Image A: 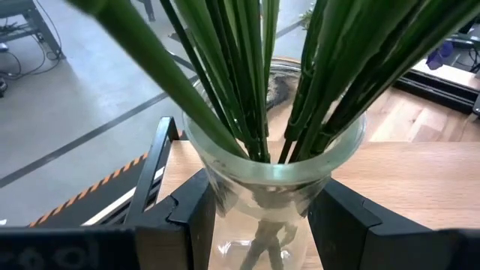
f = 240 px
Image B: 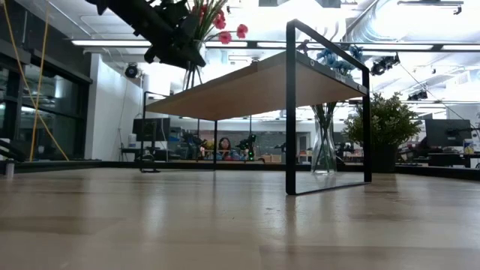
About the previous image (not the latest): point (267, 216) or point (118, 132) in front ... point (267, 216)
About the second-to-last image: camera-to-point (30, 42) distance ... 242 centimeters
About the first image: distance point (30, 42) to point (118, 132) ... 172 centimeters
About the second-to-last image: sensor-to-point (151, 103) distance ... 192 centimeters
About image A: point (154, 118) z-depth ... 179 centimeters
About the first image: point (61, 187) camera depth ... 139 centimeters
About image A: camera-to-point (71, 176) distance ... 144 centimeters
